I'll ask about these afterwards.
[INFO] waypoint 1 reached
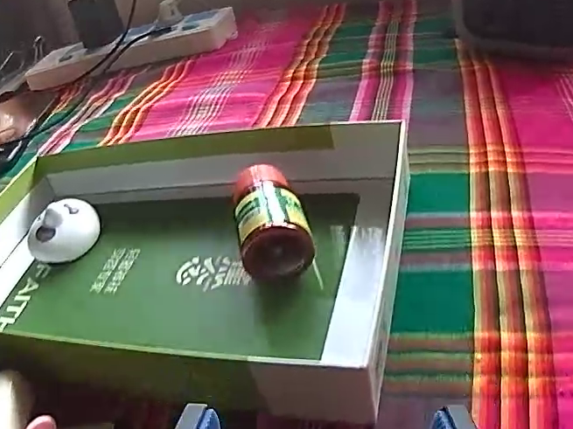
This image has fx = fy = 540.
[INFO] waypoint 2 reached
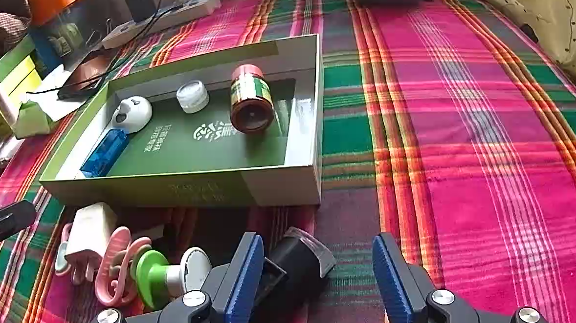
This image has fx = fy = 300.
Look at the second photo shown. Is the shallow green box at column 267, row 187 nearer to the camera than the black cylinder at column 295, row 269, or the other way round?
black cylinder
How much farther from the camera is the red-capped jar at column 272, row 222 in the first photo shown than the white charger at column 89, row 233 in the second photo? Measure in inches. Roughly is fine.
3
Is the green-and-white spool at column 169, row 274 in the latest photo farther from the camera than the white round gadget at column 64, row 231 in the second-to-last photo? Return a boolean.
False
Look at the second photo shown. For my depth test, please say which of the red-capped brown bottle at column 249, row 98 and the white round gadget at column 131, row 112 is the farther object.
white round gadget
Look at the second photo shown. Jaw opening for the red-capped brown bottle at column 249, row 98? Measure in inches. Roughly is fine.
1
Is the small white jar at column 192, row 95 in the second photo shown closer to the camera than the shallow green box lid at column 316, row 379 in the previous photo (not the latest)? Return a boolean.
False
